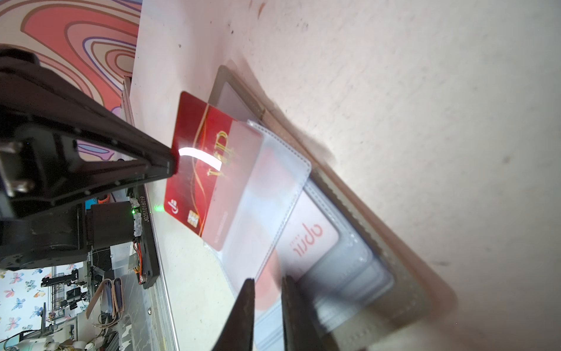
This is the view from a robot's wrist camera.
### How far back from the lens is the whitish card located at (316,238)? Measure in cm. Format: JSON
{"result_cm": 8.4}

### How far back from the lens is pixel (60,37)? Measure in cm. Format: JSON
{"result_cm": 33.2}

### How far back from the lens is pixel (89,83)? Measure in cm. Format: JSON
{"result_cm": 40.2}

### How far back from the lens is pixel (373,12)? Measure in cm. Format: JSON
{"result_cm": 7.1}

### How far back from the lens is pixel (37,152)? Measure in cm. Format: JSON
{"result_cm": 9.0}

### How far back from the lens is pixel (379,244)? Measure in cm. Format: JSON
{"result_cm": 7.4}

